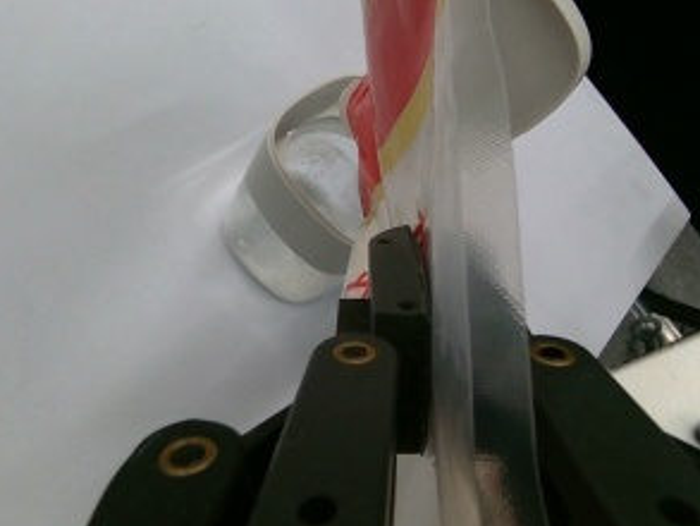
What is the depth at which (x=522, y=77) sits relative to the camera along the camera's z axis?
8.09 inches

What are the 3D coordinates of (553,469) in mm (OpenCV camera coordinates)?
(24, 25, 61)

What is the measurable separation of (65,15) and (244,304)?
0.192m

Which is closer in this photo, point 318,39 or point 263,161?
point 263,161

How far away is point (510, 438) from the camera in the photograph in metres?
0.066

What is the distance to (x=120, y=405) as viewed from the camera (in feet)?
0.824

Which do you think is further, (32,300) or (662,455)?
(32,300)

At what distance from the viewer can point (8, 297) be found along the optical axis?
246 millimetres

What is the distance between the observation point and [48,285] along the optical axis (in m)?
0.254

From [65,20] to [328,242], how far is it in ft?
0.699

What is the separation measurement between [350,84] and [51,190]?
161 mm

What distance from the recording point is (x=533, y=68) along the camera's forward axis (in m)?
0.199

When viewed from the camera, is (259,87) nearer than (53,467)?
No

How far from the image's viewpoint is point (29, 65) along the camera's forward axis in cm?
28.0

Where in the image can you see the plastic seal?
(476, 276)

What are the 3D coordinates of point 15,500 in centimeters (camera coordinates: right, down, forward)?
(-14.3, 10.2, 22.5)

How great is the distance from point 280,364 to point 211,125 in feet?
0.481

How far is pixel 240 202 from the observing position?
263 millimetres
